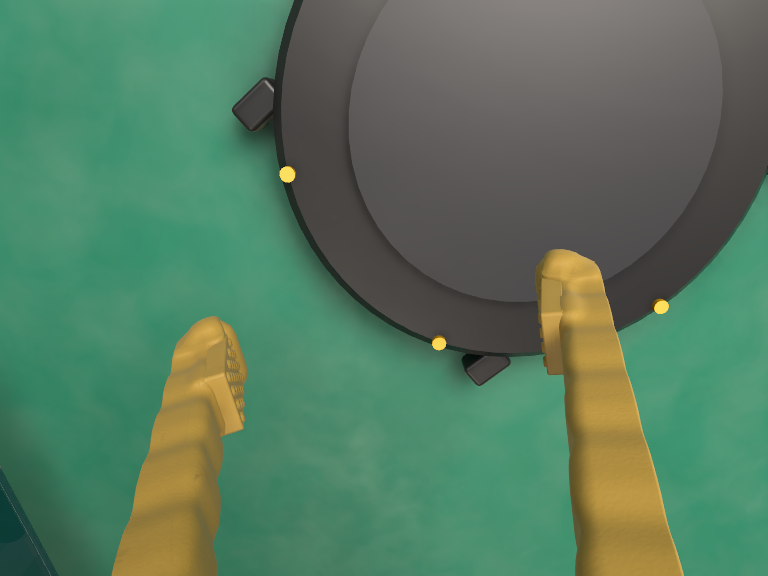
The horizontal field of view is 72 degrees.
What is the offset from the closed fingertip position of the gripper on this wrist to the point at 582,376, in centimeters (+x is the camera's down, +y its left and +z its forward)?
(0.8, -3.9, -6.9)

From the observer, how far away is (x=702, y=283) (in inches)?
12.68

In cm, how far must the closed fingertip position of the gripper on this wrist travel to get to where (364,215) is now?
11.6

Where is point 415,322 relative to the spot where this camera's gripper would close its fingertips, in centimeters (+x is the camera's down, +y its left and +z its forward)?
(1.0, -1.7, 12.5)

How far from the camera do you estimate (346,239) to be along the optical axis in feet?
0.927

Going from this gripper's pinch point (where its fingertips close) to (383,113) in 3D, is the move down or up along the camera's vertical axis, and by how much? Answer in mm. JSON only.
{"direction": "up", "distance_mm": 95}

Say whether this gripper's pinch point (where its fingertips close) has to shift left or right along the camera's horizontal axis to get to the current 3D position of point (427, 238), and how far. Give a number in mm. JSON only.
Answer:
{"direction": "right", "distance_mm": 22}

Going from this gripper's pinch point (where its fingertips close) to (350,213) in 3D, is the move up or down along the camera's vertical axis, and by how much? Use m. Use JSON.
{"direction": "up", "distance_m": 0.049}

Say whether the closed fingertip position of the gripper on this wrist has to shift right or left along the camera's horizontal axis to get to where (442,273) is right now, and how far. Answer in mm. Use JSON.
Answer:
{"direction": "right", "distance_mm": 31}

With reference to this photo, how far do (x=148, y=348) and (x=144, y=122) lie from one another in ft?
0.459

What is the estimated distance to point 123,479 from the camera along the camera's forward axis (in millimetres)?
371

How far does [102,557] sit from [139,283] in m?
0.226

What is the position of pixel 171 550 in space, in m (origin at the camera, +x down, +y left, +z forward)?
(0.041, 0.033, 0.082)

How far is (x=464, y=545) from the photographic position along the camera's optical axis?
390 mm

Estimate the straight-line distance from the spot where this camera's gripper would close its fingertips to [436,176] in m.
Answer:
0.116

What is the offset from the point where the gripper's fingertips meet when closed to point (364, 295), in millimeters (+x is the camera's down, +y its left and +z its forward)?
(-6, 12, 120)

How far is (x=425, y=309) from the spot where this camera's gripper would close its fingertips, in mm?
125

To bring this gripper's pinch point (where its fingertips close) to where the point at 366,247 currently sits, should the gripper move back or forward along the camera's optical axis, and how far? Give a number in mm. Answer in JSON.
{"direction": "forward", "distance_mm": 111}

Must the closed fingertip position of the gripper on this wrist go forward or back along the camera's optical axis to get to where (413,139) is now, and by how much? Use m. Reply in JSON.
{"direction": "forward", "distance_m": 0.086}

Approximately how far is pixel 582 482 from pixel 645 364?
298 millimetres
